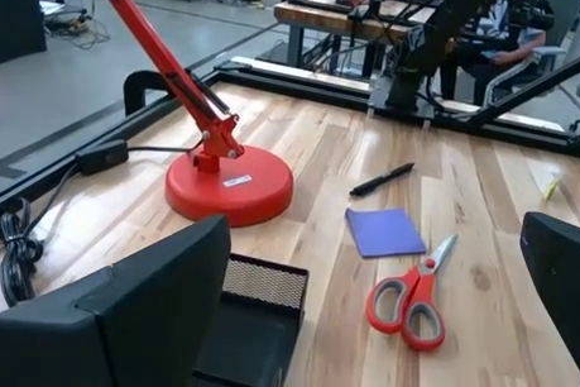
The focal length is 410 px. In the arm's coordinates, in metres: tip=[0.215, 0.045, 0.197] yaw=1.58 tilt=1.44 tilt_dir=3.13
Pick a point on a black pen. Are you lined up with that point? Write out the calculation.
Black pen: pixel (362, 190)
Going straight down, the gripper lands: below the picture
Error right in the picture ≈ 0.041 m
Error up in the picture ≈ 0.376 m
Picture right, in the arm's axes = (cos(yaw), sin(yaw)) = (cos(1.58), sin(1.58)) = (-0.009, 1.000)
Picture up, in the arm's axes = (-sin(yaw), cos(yaw)) = (-1.000, -0.009)
Move = error right · picture right + error up · picture up = 0.041 · (-0.009, 1.000) + 0.376 · (-1.000, -0.009) = (-0.376, 0.038) m
Target = tip + move = (0.215, 0.045) + (-0.376, 0.038) = (-0.161, 0.083) m
Length of the move = √((-0.376)² + 0.038²) = 0.378 m
Lined up (within 0.02 m)? 0.378 ≥ 0.02, so no
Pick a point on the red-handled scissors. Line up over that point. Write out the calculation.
Red-handled scissors: pixel (412, 286)
Going straight down, the gripper lands: below the picture
Error right in the picture ≈ 0.087 m
Error up in the picture ≈ 0.210 m
Picture right, in the arm's axes = (cos(yaw), sin(yaw)) = (cos(1.58), sin(1.58)) = (-0.009, 1.000)
Picture up, in the arm's axes = (-sin(yaw), cos(yaw)) = (-1.000, -0.009)
Move = error right · picture right + error up · picture up = 0.087 · (-0.009, 1.000) + 0.210 · (-1.000, -0.009) = (-0.211, 0.085) m
Target = tip + move = (0.215, 0.045) + (-0.211, 0.085) = (0.004, 0.130) m
Length of the move = √((-0.211)² + 0.085²) = 0.227 m
Lined up already (within 0.02 m)? 0.227 ≥ 0.02, so no
